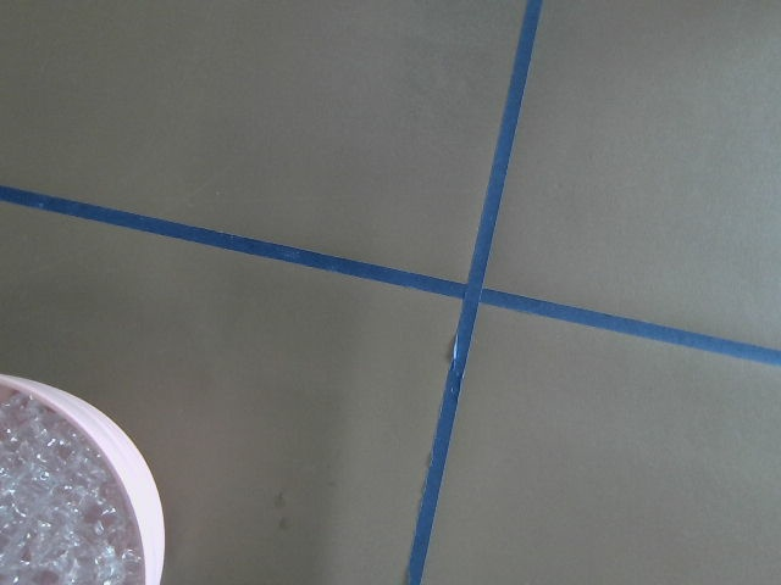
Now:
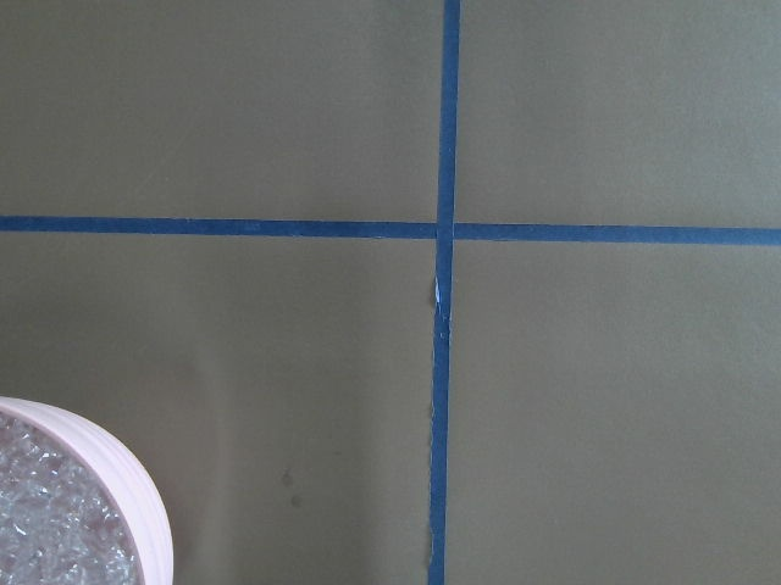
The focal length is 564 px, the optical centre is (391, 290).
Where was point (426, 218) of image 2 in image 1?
[457, 278]
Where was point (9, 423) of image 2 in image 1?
[23, 402]
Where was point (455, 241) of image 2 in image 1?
[480, 305]
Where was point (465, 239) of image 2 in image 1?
[490, 304]
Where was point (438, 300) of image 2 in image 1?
[455, 356]
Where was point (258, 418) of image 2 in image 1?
[262, 438]
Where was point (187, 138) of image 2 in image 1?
[246, 158]
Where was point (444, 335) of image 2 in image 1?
[454, 391]
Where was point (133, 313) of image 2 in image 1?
[161, 315]
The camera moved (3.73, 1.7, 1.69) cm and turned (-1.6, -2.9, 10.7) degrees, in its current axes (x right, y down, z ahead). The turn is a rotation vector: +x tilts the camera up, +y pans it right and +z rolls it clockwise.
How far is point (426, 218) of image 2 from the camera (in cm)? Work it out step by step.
Same point in image 1: (457, 278)
Lens distortion: small
Without the rotation = (457, 278) rotated by (1.6, 2.9, -10.7) degrees = (481, 247)
Parallax in x = 481 − 426 = 55 px
Pixels from centre = 481 − 391 = 90 px
Depth = (focal length × move right − pixels from centre × move ahead) ÷ parallax = (564 × 3.73 − 90 × 1.69) ÷ 55 = (2103.72 − 152.1) ÷ 55 = 1951.62 ÷ 55 = 35.5 cm
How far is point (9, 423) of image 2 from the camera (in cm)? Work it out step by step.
Same point in image 1: (23, 402)
Lens distortion: small
Without the rotation = (23, 402) rotated by (1.6, 2.9, -10.7) degrees = (89, 444)
Parallax in x = 89 − 9 = 80 px
Pixels from centre = 89 − 391 = -302 px
Depth = (focal length × move right − pixels from centre × move ahead) ÷ parallax = (564 × 3.73 − (-302) × 1.69) ÷ 80 = (2103.72 − (-510.38)) ÷ 80 = 2614.1 ÷ 80 = 32.7 cm
